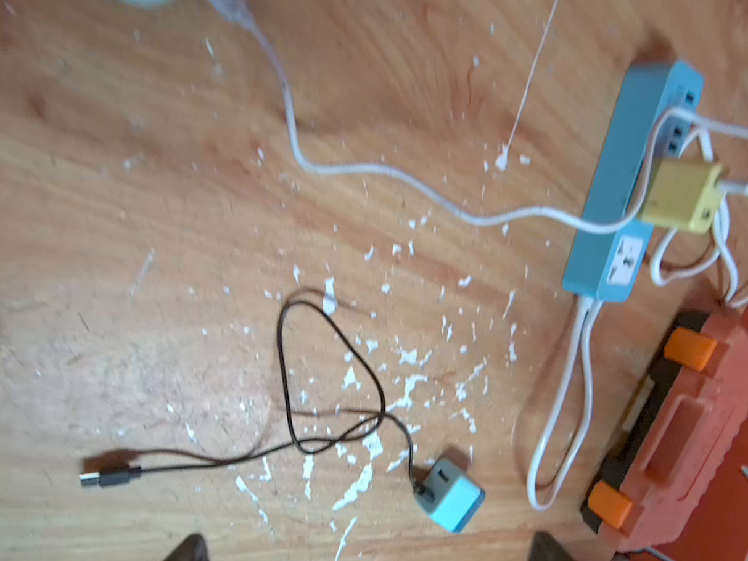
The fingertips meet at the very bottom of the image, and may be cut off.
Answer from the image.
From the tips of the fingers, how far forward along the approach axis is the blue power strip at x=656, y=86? 0.257 m
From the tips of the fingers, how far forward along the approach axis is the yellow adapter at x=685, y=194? 0.211 m
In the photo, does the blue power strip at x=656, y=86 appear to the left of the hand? No
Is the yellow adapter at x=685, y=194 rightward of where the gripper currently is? Yes
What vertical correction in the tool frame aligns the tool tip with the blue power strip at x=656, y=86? Up by 0.093 m
